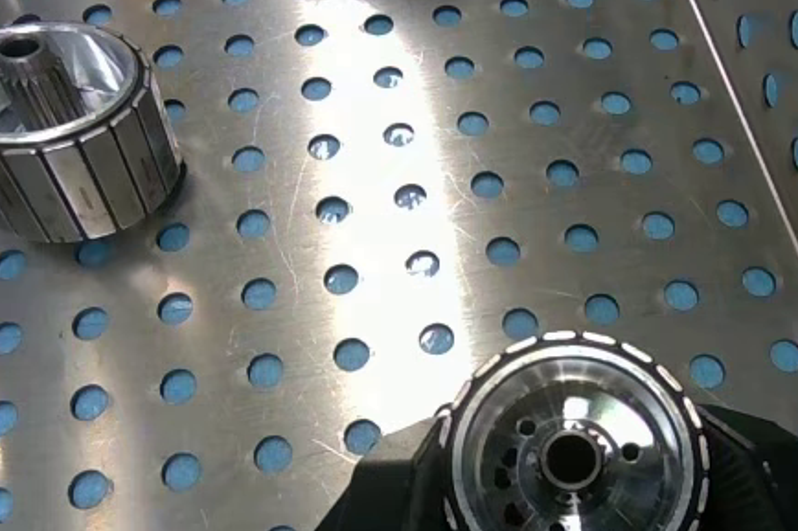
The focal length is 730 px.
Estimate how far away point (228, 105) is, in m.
0.141
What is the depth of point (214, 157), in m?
0.137
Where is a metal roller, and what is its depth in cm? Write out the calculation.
Location: (46, 116)
Edge pixels: (12, 27), (83, 239)
Apparent span = √((83 - 12)² + (239 - 27)²) = 224 px
Actual span ≈ 3.6 cm
Depth = focal length · actual span / apparent span = 730 · 3.6 / 224 = 11.7 cm
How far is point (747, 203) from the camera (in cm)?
13.5
